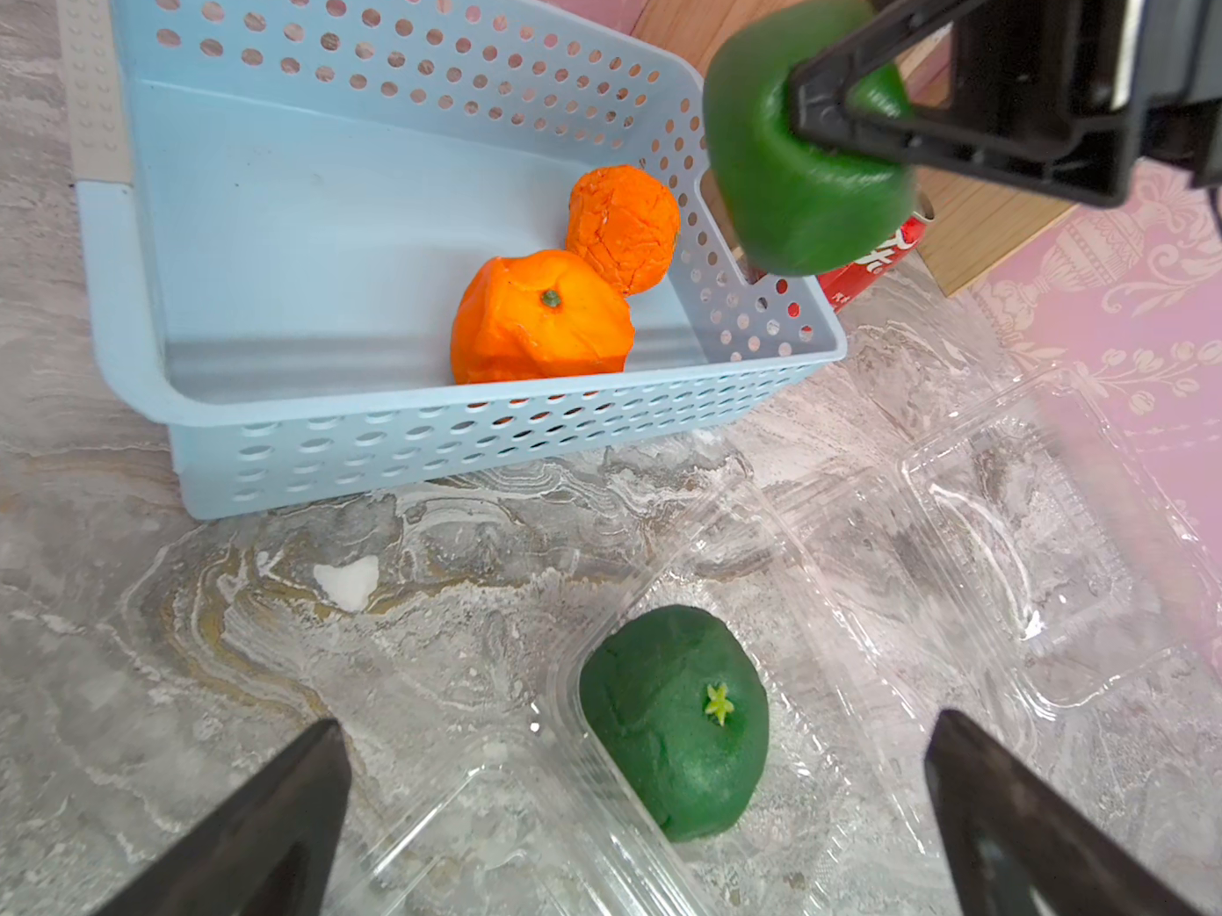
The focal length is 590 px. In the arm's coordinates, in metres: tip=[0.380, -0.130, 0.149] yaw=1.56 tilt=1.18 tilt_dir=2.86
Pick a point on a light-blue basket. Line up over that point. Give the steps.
Light-blue basket: at (340, 120)
Spot straight below the gripper: (414, 805)
Offset right in the image ≈ -0.098 m
Offset up in the image ≈ 0.272 m
Image right, in the arm's axes = (cos(yaw), sin(yaw)) = (cos(1.56), sin(1.56)) = (0.011, 1.000)
Image up, in the arm's axes = (-sin(yaw), cos(yaw)) = (-1.000, 0.011)
Move = offset right · image right + offset up · image up = -0.098 · (0.011, 1.000) + 0.272 · (-1.000, 0.011) = (-0.273, -0.095) m
Target = tip + move = (0.380, -0.130) + (-0.273, -0.095) = (0.107, -0.225) m
Distance to move = √((-0.273)² + (-0.095)²) = 0.289 m
Lined up before moving (within 0.02 m)? 0.289 ≥ 0.02, so no
